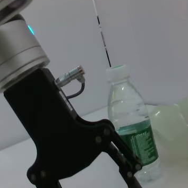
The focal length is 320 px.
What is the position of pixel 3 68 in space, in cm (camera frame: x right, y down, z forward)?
(-7.4, -2.1, 26.3)

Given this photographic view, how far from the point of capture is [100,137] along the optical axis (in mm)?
274

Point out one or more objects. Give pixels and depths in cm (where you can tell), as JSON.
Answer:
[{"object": "bottle", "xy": [133, 129], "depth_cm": 46.4}, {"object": "translucent fruit plate", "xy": [180, 135]}]

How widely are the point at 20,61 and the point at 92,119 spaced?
25.84 inches

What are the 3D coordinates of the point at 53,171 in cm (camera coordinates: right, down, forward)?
(-3.5, 6.8, 27.9)

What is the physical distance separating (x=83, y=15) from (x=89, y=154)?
0.73 m

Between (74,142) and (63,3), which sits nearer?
(74,142)

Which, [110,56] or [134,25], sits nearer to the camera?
[134,25]

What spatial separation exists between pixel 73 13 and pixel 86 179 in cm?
54.4

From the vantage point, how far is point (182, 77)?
2.498 feet

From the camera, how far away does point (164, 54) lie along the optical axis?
0.79m

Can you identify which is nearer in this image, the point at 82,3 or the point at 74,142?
the point at 74,142

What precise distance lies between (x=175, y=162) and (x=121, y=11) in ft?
1.58

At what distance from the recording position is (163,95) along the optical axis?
0.85m

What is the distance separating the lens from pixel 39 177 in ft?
0.92

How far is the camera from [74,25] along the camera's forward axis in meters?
0.94

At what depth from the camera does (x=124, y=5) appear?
851mm

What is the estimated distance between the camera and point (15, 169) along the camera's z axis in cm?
68.8
